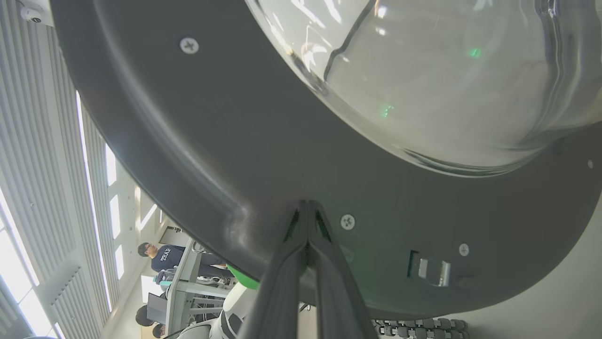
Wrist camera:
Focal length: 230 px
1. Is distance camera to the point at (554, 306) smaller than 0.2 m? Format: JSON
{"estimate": false}
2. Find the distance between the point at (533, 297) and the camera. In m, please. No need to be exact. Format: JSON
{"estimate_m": 0.40}
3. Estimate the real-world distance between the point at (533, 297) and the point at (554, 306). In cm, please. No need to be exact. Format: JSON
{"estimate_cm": 4}
